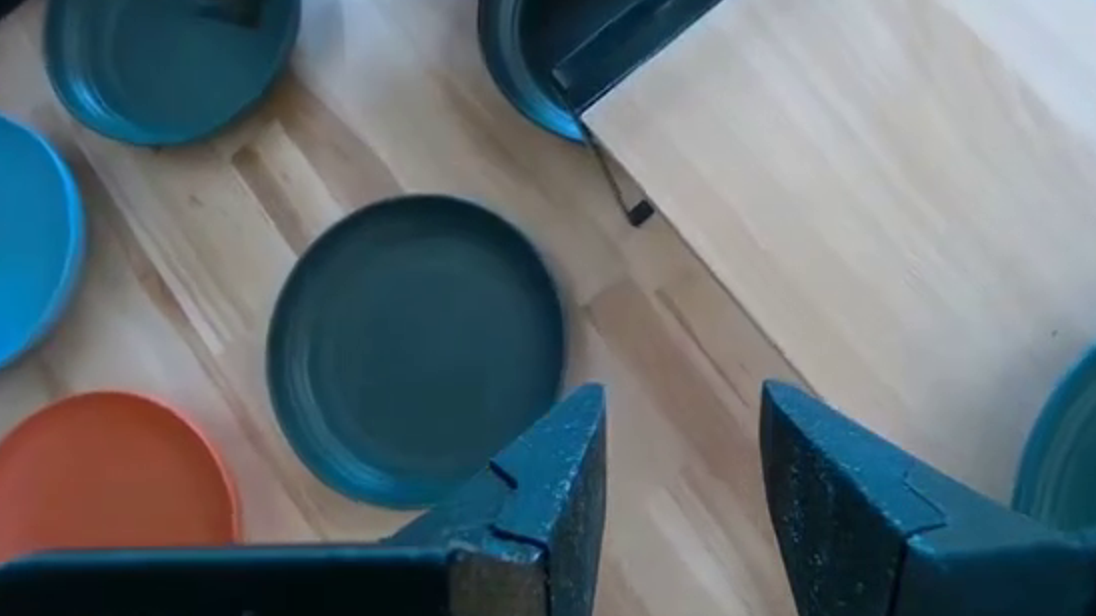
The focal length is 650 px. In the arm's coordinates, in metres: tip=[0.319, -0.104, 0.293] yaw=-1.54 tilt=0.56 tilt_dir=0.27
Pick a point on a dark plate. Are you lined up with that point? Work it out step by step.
Dark plate: pixel (417, 339)
Where the gripper would land: (714, 415)
Error right in the picture ≈ -0.193 m
Error up in the picture ≈ 0.050 m
Picture right, in the arm's axes = (cos(yaw), sin(yaw)) = (cos(-1.54), sin(-1.54)) = (0.031, -1.000)
Picture up, in the arm's axes = (-sin(yaw), cos(yaw)) = (1.000, 0.031)
Move = error right * picture right + error up * picture up = -0.193 * (0.031, -1.000) + 0.050 * (1.000, 0.031) = (0.044, 0.195) m
New position = tip + move = (0.319, -0.104) + (0.044, 0.195) = (0.363, 0.091) m
Distance to move = sqrt(0.044^2 + 0.195^2) = 0.200 m
Lined up (within 0.02 m)? 0.200 >= 0.02, so no
